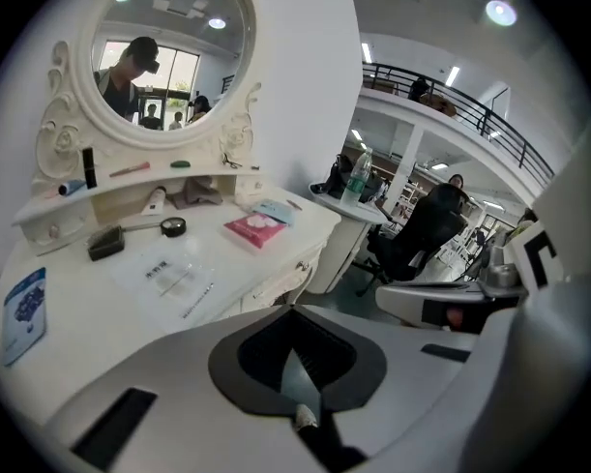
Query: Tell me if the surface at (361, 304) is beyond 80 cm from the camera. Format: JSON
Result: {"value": true}
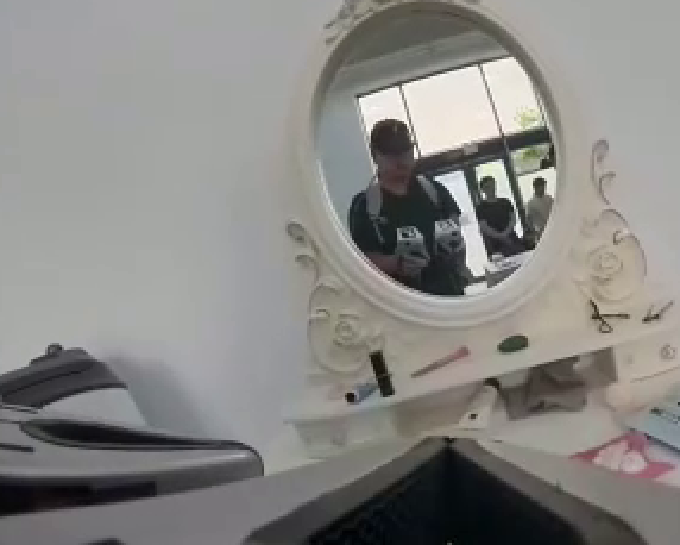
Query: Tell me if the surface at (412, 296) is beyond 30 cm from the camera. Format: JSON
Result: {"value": true}
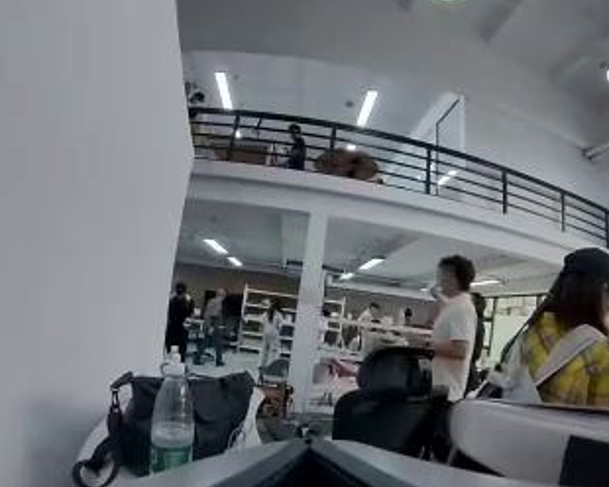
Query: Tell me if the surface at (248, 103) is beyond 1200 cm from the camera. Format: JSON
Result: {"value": false}
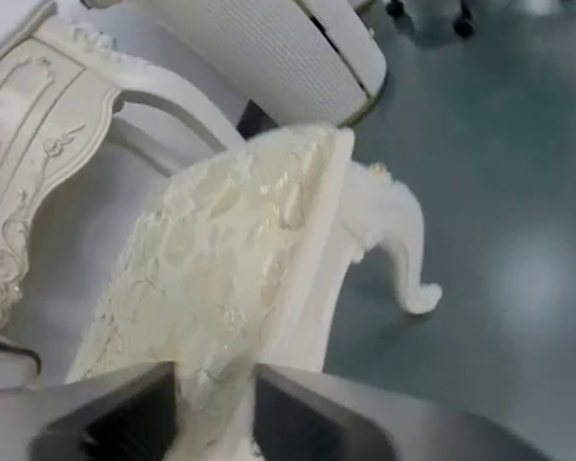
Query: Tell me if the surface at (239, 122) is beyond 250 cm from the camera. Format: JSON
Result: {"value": false}
